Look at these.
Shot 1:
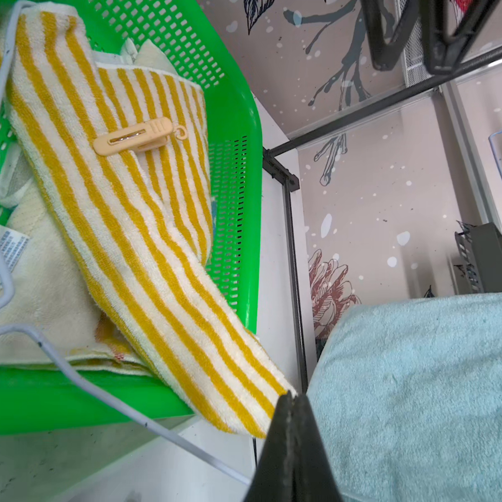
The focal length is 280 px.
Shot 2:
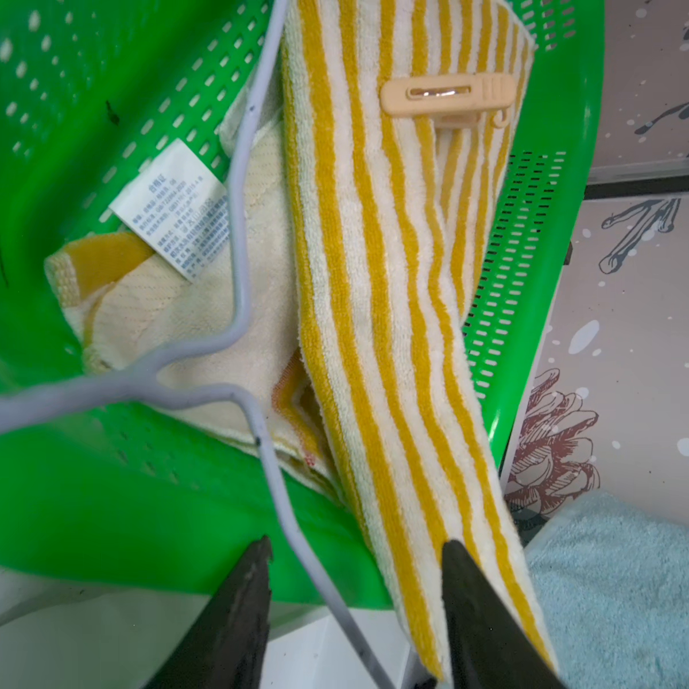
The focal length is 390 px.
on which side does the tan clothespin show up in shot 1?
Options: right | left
left
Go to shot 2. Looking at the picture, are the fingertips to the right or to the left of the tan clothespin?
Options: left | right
left
